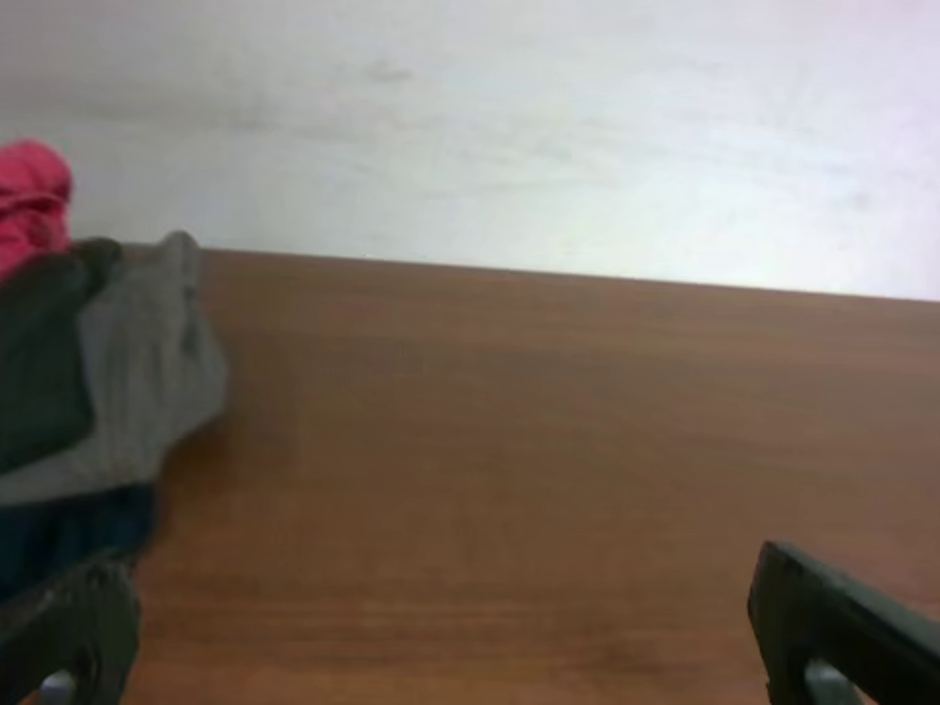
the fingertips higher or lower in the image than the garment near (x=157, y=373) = lower
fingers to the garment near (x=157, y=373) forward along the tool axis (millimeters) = 200
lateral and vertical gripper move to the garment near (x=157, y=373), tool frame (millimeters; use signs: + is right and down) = -141, 71
